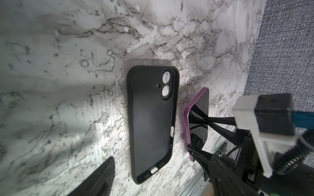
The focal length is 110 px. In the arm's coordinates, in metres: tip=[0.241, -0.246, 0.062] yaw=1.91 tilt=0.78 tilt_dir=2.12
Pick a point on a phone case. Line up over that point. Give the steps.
Phone case: at (151, 118)
Where the gripper would land: (128, 134)
Gap right in the picture ~ 0.036 m
Gap up in the picture ~ 0.008 m
Picture right, in the arm's axes = (cos(yaw), sin(yaw)) = (cos(1.91), sin(1.91)) = (-0.333, 0.943)
Picture up, in the arm's axes = (-sin(yaw), cos(yaw)) = (-0.943, -0.333)
Move = gap right * picture right + gap up * picture up = 0.036 * (-0.333, 0.943) + 0.008 * (-0.943, -0.333) = (-0.020, 0.031) m
Goal = tip + move = (0.241, -0.246) + (-0.020, 0.031) = (0.221, -0.215) m
Distance to move = sqrt((-0.020)**2 + 0.031**2) = 0.037 m
Lined up before moving (within 0.02 m)? 0.037 >= 0.02, so no
